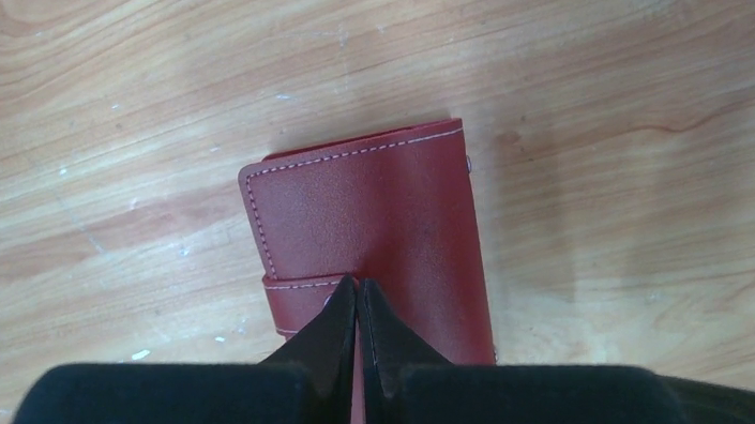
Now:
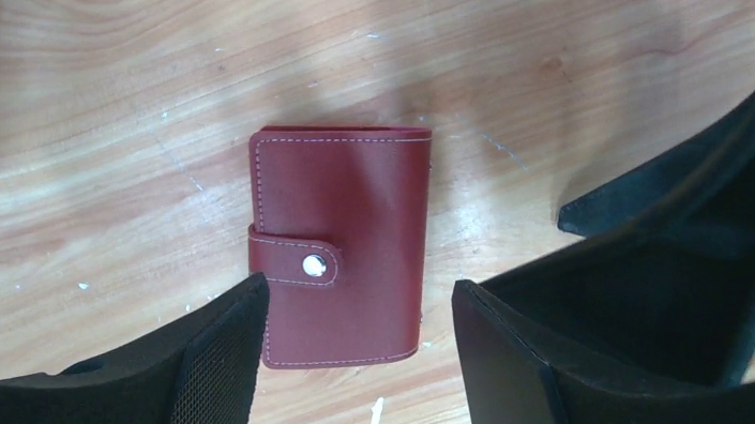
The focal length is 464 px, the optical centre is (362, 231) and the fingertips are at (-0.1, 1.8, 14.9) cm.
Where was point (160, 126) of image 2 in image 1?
[59, 183]
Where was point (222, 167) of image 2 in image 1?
[121, 230]
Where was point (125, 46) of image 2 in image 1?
[24, 99]
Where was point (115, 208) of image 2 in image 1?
[17, 262]
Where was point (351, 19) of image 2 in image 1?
[257, 78]
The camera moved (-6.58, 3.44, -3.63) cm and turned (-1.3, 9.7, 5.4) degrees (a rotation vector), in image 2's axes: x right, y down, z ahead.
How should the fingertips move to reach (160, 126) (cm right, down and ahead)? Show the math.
Same point in image 1: (59, 183)
Lens distortion: small
Corrected for the turn = (59, 183) rotated by (1.3, -9.7, -5.4) degrees = (-74, 202)
Disparity in x = -74 - 160 = -234 px
Pixels from centre = -74 - 362 = -436 px
Depth = (focal length · move right - pixels from centre · move ahead) / disparity = (464 · (-6.58) - (-436) · (-3.63)) / (-234) = (-3053.12 - 1582.68) / (-234) = -4635.8 / (-234) = 19.8 cm
Right of the camera = (x - centre x) · depth / focal length = (160 - 362) · 19.8 / 464 = -8.6 cm
Down from the camera = (y - centre y) · depth / focal length = (126 - 231) · 19.8 / 464 = -4.5 cm
From the fingertips = (right, down, depth) - fingertips = (-8.6, -4.5, 19.8) - (-0.1, 1.8, 14.9) = (-8.5, -6.3, 4.9) cm
Would the fingertips close on that exact spot? no
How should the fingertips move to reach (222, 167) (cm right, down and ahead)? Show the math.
Same point in image 1: (121, 230)
Lens distortion: small
Corrected for the turn = (121, 230) rotated by (1.3, -9.7, -5.4) degrees = (11, 248)
Disparity in x = 11 - 222 = -211 px
Pixels from centre = 11 - 362 = -351 px
Depth = (focal length · move right - pixels from centre · move ahead) / disparity = (464 · (-6.58) - (-351) · (-3.63)) / (-211) = (-3053.12 - 1274.13) / (-211) = -4327.25 / (-211) = 20.5 cm
Right of the camera = (x - centre x) · depth / focal length = (222 - 362) · 20.5 / 464 = -6.2 cm
Down from the camera = (y - centre y) · depth / focal length = (167 - 231) · 20.5 / 464 = -2.8 cm
From the fingertips = (right, down, depth) - fingertips = (-6.2, -2.8, 20.5) - (-0.1, 1.8, 14.9) = (-6.1, -4.6, 5.6) cm
Would the fingertips close on that exact spot? no
